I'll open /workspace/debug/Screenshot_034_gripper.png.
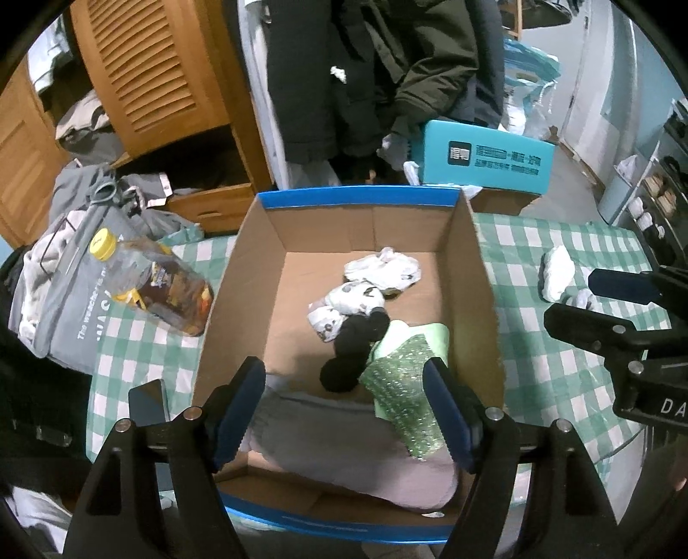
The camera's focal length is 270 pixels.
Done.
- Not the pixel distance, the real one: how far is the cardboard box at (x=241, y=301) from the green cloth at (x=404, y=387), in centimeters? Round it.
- 18 cm.
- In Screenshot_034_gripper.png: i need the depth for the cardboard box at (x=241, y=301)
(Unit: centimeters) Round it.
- 25 cm.
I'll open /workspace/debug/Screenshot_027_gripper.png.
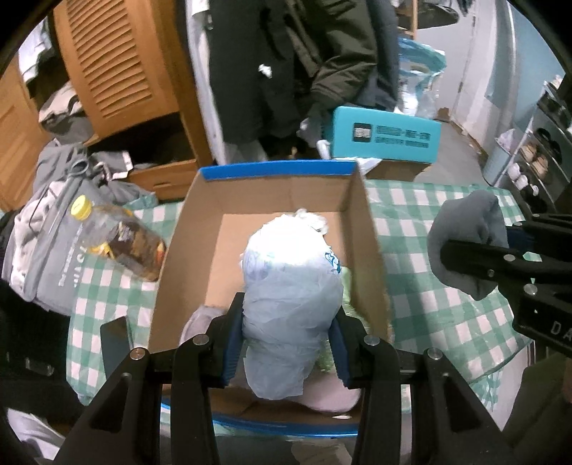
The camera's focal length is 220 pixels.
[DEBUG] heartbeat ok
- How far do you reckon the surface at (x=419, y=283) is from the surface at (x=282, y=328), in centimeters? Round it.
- 31 cm.
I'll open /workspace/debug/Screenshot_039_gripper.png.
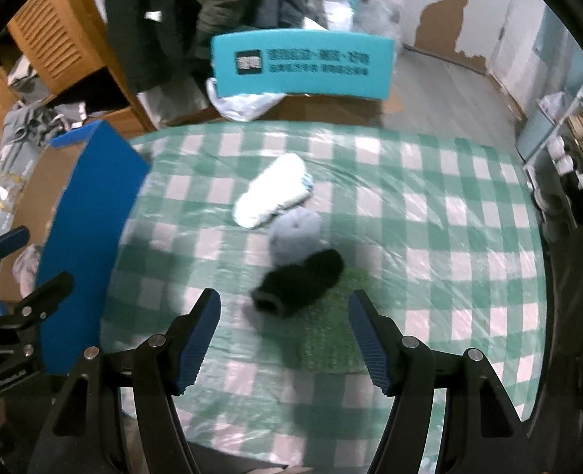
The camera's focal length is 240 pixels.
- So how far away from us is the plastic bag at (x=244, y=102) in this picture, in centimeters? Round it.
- 41 cm.
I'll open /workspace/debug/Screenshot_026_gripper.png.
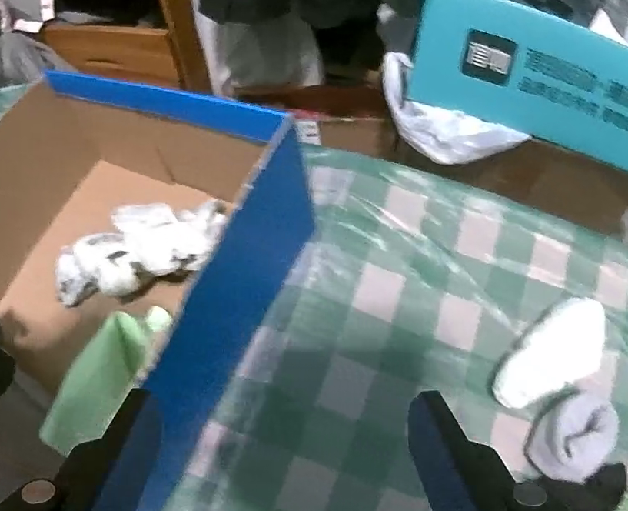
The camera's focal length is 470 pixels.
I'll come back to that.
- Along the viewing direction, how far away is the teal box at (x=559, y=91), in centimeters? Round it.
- 42 cm.
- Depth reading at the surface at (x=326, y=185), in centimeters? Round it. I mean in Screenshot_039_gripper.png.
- 28 cm.
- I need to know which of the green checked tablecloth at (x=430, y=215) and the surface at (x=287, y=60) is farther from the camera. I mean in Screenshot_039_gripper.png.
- The surface at (x=287, y=60).
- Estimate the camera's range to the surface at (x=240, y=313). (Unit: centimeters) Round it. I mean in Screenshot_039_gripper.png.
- 23 cm.
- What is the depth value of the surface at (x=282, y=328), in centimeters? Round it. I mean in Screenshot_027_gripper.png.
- 8 cm.
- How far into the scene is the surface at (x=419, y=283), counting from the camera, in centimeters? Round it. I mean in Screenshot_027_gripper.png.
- 30 cm.
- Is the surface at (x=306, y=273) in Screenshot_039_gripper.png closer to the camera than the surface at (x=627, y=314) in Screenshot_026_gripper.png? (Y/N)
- Y.
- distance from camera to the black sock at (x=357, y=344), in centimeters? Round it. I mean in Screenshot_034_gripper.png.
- 25 cm.
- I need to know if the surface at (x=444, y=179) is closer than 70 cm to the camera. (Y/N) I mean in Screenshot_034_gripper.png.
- Y.
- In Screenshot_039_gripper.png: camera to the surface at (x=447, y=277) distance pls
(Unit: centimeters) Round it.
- 23 cm.
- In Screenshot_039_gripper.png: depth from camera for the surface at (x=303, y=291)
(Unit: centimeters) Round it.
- 21 cm.
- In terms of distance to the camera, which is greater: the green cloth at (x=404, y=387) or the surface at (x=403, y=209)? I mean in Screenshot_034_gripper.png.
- The surface at (x=403, y=209).
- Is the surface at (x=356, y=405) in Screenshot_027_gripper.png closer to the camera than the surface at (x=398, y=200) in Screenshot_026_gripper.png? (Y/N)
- Y.
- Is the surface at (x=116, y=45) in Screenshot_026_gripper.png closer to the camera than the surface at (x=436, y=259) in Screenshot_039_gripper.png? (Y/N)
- N.
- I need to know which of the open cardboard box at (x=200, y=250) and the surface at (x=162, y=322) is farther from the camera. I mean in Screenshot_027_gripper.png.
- The open cardboard box at (x=200, y=250).
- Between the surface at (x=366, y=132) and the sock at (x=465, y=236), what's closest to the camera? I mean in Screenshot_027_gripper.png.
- The sock at (x=465, y=236).
